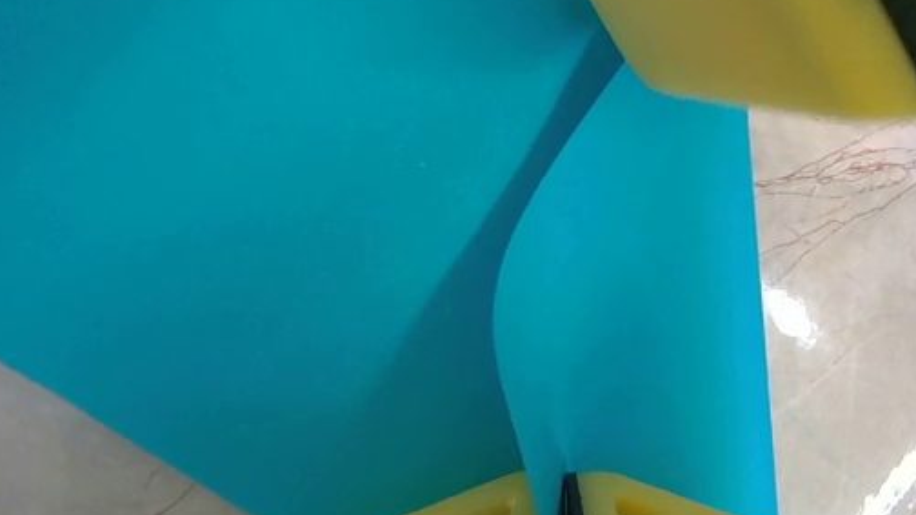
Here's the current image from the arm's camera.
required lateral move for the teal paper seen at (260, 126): Left
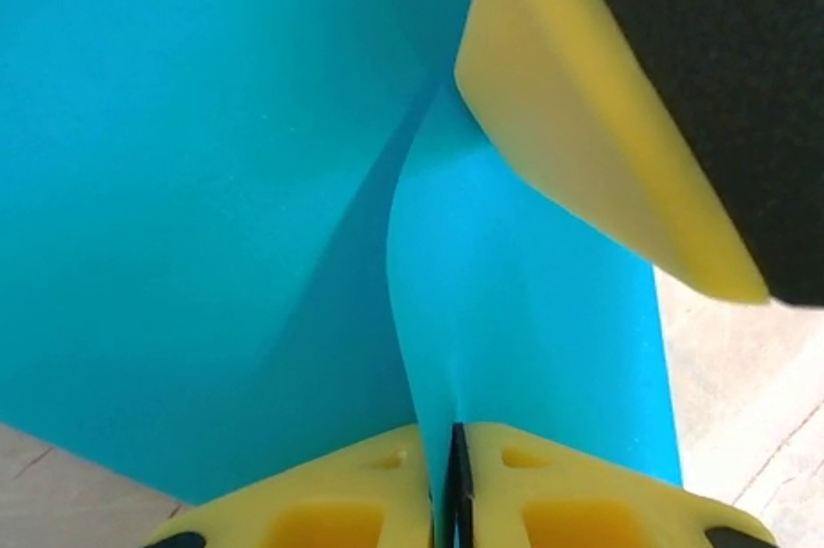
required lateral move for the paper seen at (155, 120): Left
